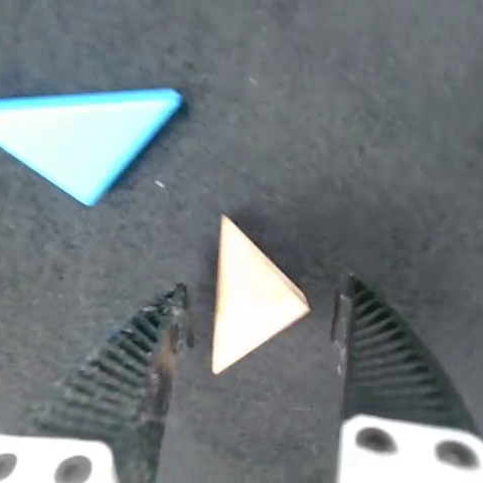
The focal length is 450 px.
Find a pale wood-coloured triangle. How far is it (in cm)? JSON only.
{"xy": [255, 298], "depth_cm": 12.5}
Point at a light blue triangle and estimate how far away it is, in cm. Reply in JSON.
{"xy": [73, 136], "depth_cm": 10.6}
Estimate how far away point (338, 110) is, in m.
0.114
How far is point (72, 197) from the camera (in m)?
0.120
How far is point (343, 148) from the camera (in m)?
0.117
